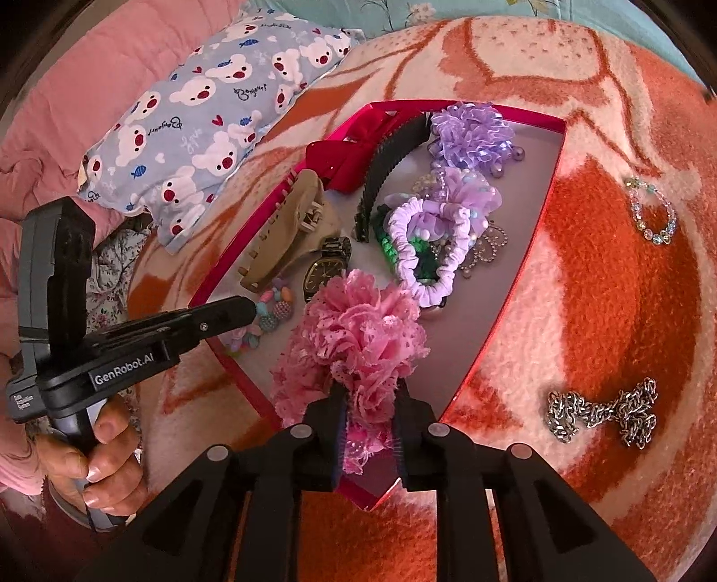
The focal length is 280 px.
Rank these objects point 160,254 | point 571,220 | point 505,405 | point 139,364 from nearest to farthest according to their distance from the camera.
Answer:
1. point 139,364
2. point 505,405
3. point 571,220
4. point 160,254

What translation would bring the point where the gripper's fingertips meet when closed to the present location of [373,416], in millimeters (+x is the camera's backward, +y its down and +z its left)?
(31, 5, -3)

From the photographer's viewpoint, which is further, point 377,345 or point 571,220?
point 571,220

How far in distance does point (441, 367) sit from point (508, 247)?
8.0 centimetres

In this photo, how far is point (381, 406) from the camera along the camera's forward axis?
10.0cm

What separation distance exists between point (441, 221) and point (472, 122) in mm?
113

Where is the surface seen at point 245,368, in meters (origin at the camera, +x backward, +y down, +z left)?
(-0.178, 0.043, 0.083)

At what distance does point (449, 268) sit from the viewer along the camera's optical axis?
12.9 cm

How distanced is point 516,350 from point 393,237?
0.09m

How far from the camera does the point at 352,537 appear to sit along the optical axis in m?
0.11

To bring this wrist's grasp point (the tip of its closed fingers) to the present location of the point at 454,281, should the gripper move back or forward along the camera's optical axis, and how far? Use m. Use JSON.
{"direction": "forward", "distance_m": 0.021}

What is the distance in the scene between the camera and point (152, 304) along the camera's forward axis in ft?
1.04

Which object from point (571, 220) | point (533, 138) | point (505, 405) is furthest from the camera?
point (533, 138)

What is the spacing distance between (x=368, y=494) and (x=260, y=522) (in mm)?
74

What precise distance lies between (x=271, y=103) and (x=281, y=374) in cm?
45.6

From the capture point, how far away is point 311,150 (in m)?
0.23

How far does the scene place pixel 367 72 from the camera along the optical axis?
0.33 meters

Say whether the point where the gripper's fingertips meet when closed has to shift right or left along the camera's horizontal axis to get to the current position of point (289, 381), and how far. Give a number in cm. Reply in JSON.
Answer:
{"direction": "left", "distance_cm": 3.5}

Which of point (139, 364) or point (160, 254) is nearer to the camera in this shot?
point (139, 364)

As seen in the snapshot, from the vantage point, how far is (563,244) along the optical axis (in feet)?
0.44

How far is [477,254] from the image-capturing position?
14.6cm

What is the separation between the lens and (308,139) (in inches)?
12.47

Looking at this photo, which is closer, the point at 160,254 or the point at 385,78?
the point at 385,78

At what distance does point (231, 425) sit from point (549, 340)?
0.642ft

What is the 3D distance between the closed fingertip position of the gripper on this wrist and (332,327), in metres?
0.04

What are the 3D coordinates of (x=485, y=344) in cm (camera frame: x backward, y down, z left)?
(-10.1, 1.5, -4.8)

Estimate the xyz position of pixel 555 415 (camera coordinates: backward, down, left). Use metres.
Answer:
(-0.105, 0.054, -0.095)
